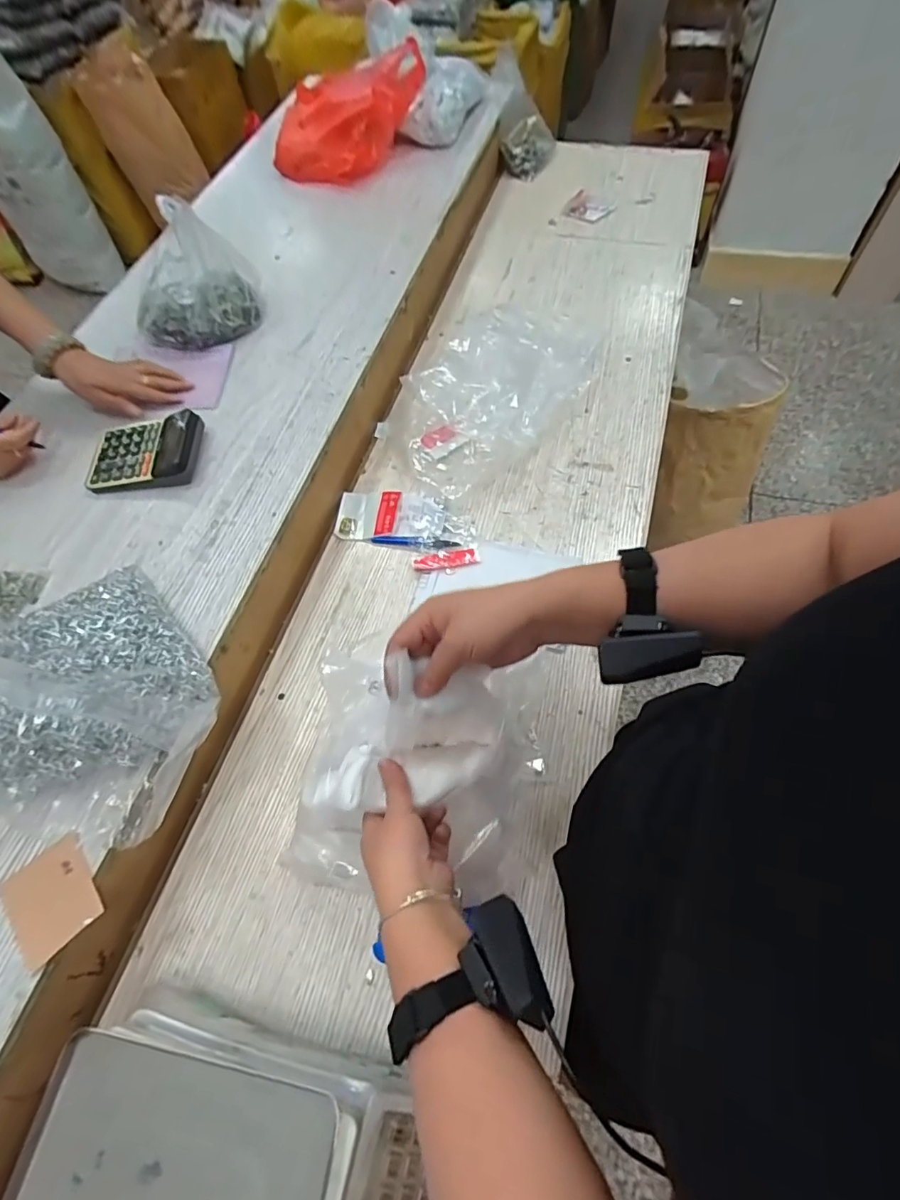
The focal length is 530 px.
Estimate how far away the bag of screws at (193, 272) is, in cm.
78.3
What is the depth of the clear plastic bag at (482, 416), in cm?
81.6
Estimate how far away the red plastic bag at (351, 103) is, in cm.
103.2
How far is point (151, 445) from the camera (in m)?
0.70
